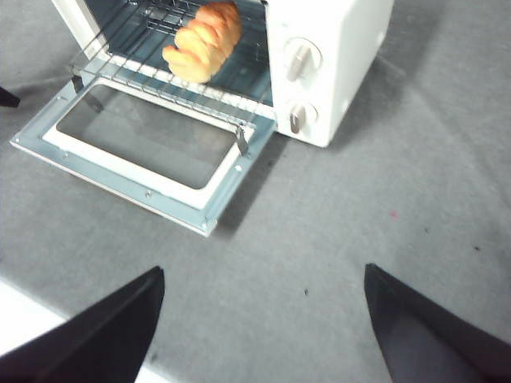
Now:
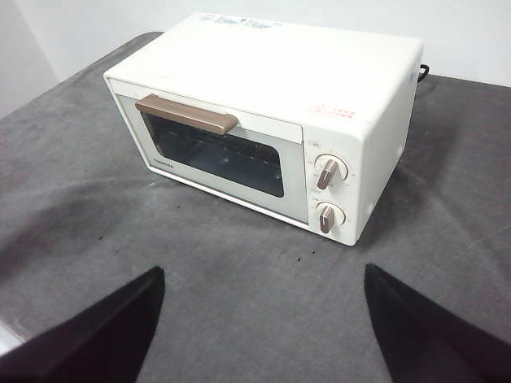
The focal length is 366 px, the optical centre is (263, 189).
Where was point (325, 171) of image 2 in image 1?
[296, 59]
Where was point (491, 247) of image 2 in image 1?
[469, 142]
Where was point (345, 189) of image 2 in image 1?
[318, 81]
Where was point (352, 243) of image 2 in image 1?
[325, 144]
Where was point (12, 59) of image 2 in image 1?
out of view
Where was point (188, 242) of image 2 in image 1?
[146, 150]
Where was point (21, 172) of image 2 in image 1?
out of view
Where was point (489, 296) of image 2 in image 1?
[463, 191]
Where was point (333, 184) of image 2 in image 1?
[304, 76]
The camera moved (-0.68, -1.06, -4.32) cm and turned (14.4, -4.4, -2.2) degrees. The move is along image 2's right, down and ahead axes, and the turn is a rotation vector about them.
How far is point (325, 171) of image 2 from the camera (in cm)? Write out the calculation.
In image 1: (296, 59)
Lens distortion: small
Without the rotation = (296, 59) rotated by (-14.4, 4.4, 2.2) degrees = (325, 157)
Disparity in y = 157 − 171 = -14 px
Pixels from centre = 157 − 189 = -32 px
Depth = (focal length × move down − pixels from centre × move ahead) ÷ disparity = (366 × (-1.06) − (-32) × (-4.32)) ÷ (-14) = (-387.96 − 138.24) ÷ (-14) = -526.2 ÷ (-14) = 37.6 cm
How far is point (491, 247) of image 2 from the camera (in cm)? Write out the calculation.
In image 1: (469, 142)
Lens distortion: small
Without the rotation = (469, 142) rotated by (-14.4, 4.4, 2.2) degrees = (508, 243)
Disparity in x = 508 − 491 = 17 px
Pixels from centre = 508 − 263 = 245 px
Depth = (focal length × move right − pixels from centre × move ahead) ÷ disparity = (366 × (-0.68) − 245 × (-4.32)) ÷ 17 = (-248.88 − (-1058.4)) ÷ 17 = 809.52 ÷ 17 = 47.6 cm
